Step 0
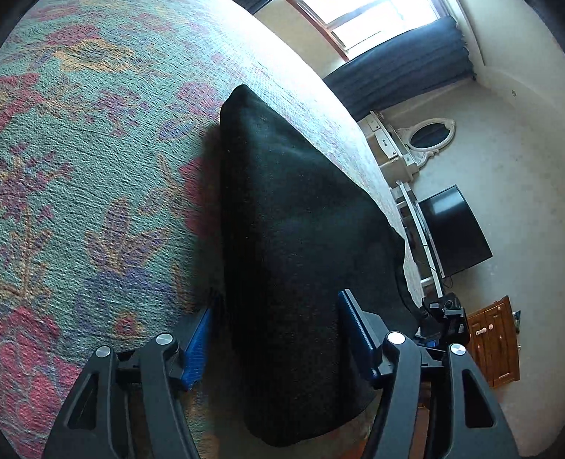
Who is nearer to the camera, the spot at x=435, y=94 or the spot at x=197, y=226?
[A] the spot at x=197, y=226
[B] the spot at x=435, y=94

A

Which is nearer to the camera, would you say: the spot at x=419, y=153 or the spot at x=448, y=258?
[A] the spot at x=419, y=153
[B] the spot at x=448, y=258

B

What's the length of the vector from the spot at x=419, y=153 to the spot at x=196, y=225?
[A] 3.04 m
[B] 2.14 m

A

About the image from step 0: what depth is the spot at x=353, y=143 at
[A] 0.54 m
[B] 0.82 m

B

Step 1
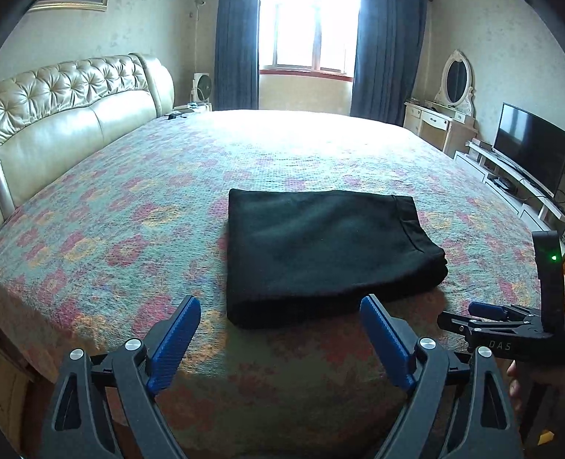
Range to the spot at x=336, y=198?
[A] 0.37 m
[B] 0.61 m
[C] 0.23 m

A

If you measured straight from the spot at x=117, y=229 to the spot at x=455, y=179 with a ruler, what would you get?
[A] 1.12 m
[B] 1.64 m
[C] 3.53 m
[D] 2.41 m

A

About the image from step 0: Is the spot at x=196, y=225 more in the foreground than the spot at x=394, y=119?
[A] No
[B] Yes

B

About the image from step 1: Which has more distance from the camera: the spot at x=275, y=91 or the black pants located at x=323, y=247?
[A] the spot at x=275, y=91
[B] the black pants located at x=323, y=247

A

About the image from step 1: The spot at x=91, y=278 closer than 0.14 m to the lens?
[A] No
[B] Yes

A

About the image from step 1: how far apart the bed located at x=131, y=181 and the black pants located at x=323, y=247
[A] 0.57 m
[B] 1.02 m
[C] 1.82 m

A

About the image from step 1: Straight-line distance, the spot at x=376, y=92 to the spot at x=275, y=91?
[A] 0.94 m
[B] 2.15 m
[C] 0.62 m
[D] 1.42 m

D

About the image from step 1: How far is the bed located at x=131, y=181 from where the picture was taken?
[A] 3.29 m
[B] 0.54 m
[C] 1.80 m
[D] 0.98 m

B

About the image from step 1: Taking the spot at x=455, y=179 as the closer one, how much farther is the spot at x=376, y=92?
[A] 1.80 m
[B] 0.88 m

A

